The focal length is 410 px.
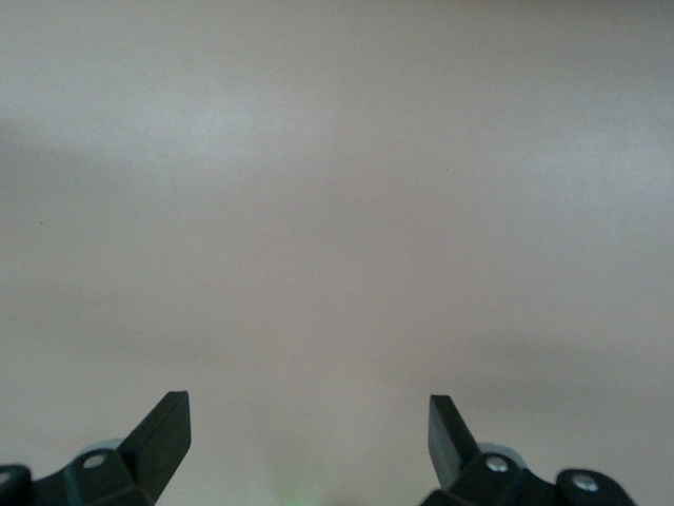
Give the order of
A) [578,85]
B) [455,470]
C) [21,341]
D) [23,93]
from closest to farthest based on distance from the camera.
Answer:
[455,470]
[578,85]
[23,93]
[21,341]

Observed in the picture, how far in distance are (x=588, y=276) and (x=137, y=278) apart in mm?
673

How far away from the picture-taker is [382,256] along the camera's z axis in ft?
1.963

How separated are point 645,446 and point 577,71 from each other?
55.0 cm

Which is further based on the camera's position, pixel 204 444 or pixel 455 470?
pixel 204 444

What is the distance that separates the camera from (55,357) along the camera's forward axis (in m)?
0.661

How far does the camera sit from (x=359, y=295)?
0.608 m

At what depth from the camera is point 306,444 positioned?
2.106 ft

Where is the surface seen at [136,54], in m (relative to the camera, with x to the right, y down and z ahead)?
(-0.300, -0.295, 0.596)

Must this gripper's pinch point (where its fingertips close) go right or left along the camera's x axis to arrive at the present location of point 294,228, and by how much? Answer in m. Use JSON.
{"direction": "left", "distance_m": 0.056}

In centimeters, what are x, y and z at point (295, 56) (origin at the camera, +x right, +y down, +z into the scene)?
(-6.3, -28.2, 57.7)

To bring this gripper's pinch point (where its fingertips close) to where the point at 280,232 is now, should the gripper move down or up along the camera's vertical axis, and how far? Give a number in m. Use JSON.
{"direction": "up", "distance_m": 0.093}

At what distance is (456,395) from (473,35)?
1.696 ft

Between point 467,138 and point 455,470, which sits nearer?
point 455,470

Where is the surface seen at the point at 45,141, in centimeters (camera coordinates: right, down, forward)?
(-45.2, -17.4, 62.1)

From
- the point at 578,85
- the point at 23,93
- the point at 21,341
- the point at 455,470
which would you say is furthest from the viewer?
the point at 21,341

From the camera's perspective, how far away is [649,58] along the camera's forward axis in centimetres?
54.0

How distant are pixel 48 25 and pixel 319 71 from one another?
16.22 inches

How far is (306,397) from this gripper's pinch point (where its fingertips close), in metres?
0.498

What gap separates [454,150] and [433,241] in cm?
13.2

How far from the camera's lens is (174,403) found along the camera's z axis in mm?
138

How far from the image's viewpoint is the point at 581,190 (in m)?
0.565

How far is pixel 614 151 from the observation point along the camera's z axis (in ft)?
1.825

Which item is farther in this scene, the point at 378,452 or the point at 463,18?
the point at 378,452

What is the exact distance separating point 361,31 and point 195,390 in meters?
0.595

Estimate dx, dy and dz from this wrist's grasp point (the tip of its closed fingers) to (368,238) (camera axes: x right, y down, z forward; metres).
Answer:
(0.052, -0.083, 0.433)

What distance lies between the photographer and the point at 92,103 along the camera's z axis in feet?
1.999
